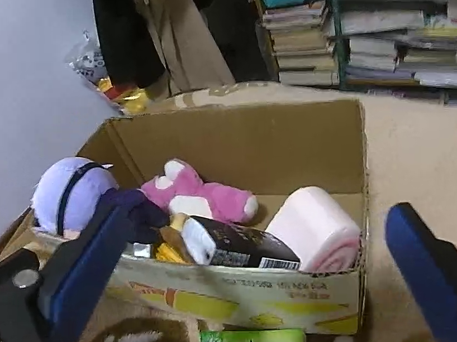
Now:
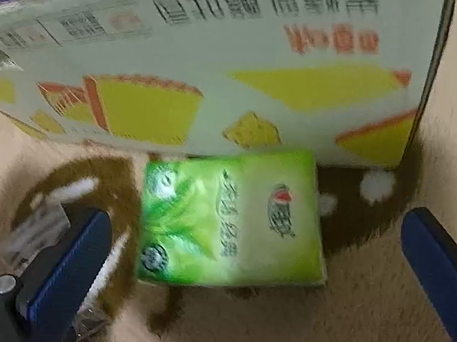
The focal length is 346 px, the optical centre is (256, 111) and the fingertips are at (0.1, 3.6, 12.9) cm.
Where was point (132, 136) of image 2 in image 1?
[189, 311]
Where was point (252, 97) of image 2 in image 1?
[267, 308]
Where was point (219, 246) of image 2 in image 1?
out of view
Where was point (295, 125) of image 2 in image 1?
[291, 318]
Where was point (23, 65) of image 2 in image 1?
[123, 273]
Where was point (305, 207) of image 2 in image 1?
out of view
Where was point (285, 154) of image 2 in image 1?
[285, 330]
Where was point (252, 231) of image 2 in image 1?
out of view
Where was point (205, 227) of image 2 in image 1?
out of view
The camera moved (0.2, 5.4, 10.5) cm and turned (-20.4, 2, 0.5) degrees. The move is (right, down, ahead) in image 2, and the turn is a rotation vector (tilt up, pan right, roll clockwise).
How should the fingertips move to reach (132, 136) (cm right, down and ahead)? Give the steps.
Same point in image 1: (189, 311)
Lens distortion: too large to triangulate
Depth ≈ 16.4 cm
Right of the camera ≈ -6.2 cm
Down from the camera ≈ 1.3 cm
Offset = (right, down, depth) − fingertips = (-6.2, 1.3, 16.4) − (0.1, 3.6, 12.9) = (-6.3, -2.3, 3.5) cm
Between the fingers? no
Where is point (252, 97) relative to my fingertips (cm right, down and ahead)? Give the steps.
Same point in image 1: (267, 308)
Lens distortion: too large to triangulate
Depth ≈ 11.7 cm
Right of the camera = (x − centre x) × depth ÷ focal length = (252 − 256) × 11.7 ÷ 346 = -0.1 cm
Down from the camera = (y − centre y) × depth ÷ focal length = (97 − 111) × 11.7 ÷ 346 = -0.5 cm
Offset = (right, down, depth) − fingertips = (-0.1, -0.5, 11.7) − (0.1, 3.6, 12.9) = (-0.2, -4.1, -1.2) cm
Between the fingers? no
